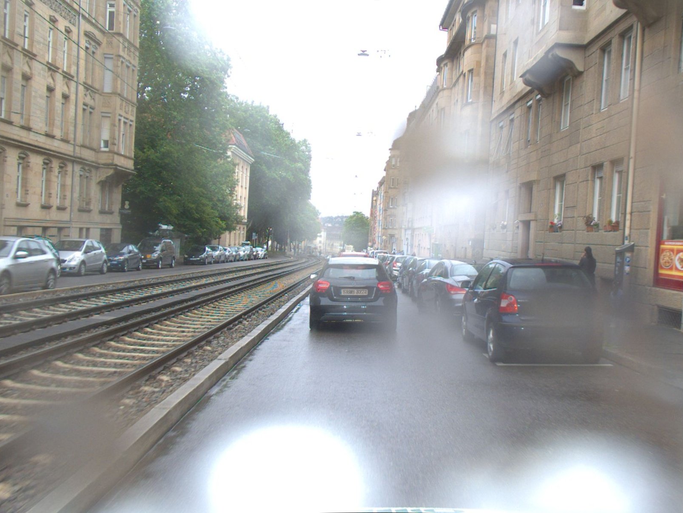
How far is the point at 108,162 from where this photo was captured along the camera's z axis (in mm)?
44099

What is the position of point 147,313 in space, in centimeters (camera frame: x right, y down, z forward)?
(-421, 118, 1516)

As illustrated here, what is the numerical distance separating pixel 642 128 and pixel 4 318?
1442 centimetres

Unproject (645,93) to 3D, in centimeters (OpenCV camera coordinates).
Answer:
(727, -370, 1616)

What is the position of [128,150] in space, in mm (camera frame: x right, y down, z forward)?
(-14145, -6720, 46520)

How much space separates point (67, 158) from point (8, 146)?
6296 mm

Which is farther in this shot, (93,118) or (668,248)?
(93,118)

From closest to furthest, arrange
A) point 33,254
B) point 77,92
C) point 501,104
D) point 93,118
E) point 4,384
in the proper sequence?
point 4,384 < point 33,254 < point 501,104 < point 77,92 < point 93,118

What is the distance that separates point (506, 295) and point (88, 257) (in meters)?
25.1

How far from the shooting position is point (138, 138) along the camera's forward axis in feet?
170

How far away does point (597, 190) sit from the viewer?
64.6 feet

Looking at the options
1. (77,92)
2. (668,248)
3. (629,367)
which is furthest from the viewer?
(77,92)

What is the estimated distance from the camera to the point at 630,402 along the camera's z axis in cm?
722

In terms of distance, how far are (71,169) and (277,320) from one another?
29975mm

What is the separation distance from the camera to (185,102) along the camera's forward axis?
2343 inches

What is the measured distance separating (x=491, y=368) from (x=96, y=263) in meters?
25.8

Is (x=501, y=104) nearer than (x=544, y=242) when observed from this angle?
No

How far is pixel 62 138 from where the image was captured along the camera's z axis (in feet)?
129

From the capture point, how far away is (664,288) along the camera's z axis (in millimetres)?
14596

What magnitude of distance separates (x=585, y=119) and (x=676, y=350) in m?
11.8

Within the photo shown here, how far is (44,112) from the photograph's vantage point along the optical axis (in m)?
36.3

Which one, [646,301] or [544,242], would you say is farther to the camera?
[544,242]

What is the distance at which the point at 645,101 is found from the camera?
16.2m
